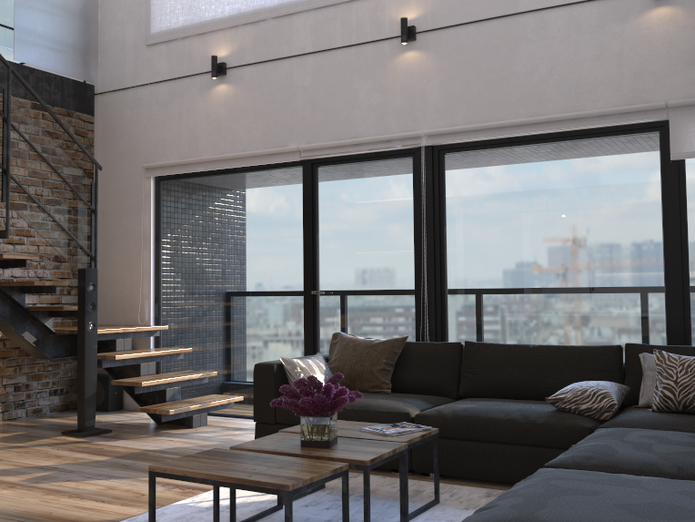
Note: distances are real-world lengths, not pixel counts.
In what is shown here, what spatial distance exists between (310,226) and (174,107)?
1735mm

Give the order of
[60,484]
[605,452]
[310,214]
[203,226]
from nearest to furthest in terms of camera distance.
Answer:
1. [605,452]
2. [60,484]
3. [310,214]
4. [203,226]

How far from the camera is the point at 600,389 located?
13.8 feet

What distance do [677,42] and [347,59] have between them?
2.31 meters

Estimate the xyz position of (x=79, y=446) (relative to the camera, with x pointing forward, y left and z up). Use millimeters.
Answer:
(5346, 1785, -1236)

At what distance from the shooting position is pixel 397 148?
5.90 meters

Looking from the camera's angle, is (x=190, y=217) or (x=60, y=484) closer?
(x=60, y=484)

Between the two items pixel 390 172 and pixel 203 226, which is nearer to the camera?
pixel 390 172

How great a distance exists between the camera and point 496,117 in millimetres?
5521

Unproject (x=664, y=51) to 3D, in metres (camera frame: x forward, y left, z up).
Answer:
(5.01, -1.95, 1.29)

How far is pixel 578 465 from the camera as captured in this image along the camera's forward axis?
121 inches

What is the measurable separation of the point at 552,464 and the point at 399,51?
3632mm

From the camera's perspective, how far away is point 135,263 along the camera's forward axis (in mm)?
7077

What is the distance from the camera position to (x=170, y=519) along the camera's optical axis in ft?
11.8

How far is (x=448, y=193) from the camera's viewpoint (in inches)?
227

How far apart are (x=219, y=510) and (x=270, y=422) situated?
149 cm

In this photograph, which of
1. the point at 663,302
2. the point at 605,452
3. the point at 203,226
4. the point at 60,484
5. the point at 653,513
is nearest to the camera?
the point at 653,513

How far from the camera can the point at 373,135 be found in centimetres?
597

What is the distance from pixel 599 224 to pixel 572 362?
103 cm

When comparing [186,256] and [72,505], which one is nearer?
[72,505]

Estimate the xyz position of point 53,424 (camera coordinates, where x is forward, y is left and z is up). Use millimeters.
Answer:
(6303, 2315, -1280)

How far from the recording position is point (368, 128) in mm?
5992

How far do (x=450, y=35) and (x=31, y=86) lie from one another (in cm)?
358
